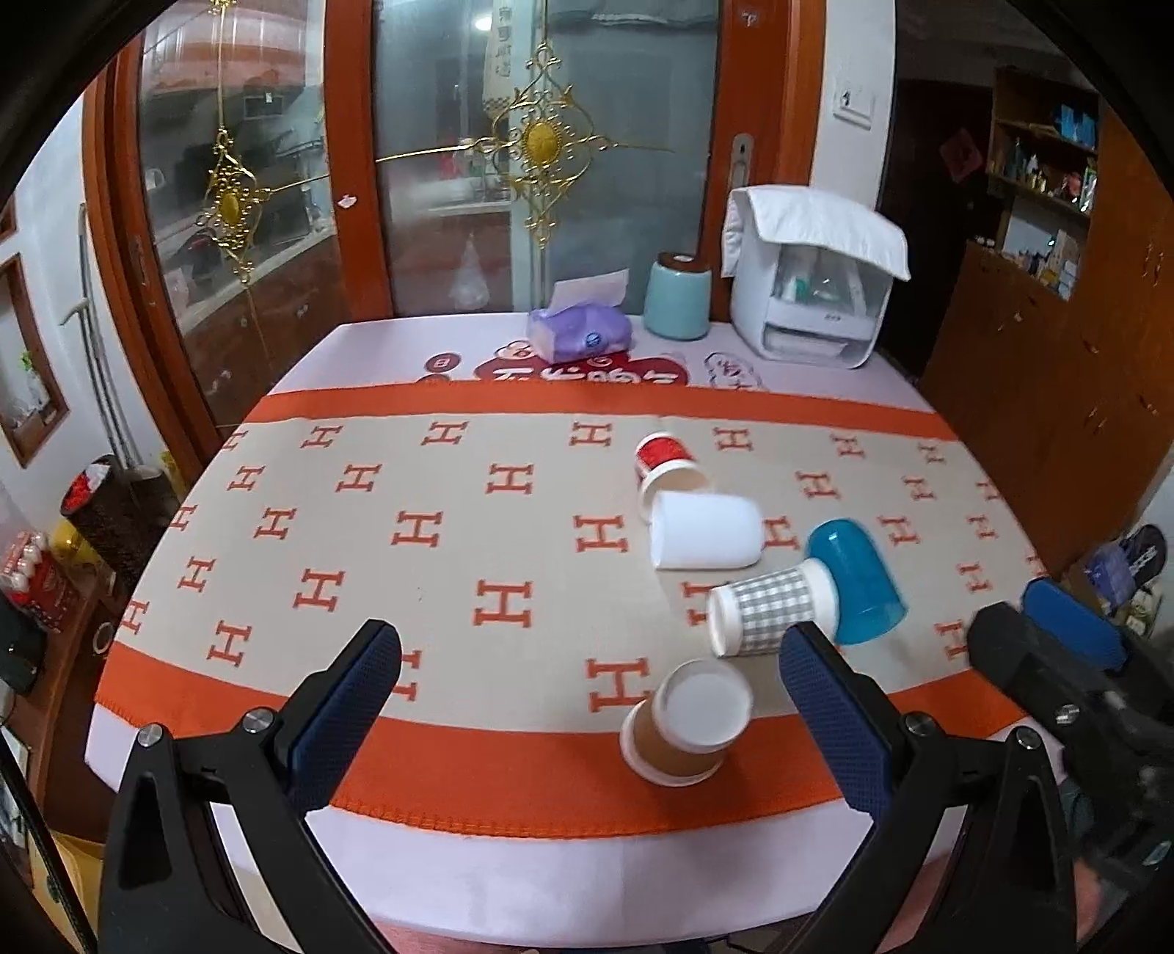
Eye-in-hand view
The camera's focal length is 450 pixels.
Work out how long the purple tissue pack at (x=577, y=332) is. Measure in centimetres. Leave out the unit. 15.7
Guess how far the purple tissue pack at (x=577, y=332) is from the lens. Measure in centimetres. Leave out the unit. 61.9
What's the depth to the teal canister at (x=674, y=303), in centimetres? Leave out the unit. 67.2
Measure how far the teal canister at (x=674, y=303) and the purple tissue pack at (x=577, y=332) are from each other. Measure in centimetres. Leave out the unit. 18.2
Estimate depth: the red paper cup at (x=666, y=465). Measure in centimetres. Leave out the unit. 38.5
